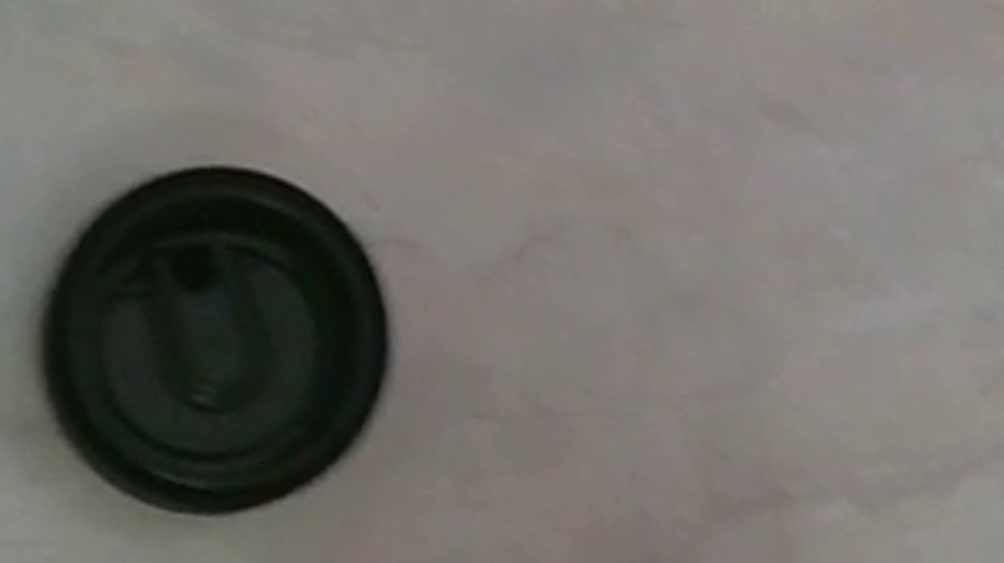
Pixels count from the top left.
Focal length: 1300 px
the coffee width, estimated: 3.5 inches.
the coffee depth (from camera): 13.8 inches.
